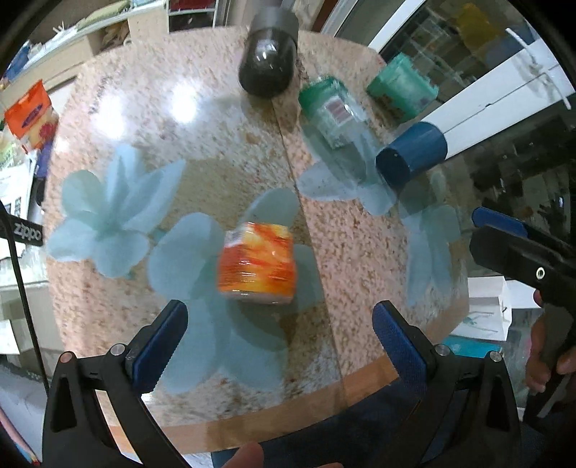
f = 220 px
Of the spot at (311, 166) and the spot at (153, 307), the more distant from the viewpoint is the spot at (311, 166).
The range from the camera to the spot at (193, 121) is 220 millimeters.
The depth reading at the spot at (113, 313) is 169 millimeters.
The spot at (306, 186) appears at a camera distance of 246 millimeters.
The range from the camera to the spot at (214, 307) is 201 millimeters.
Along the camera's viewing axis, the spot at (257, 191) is 230 millimeters out.
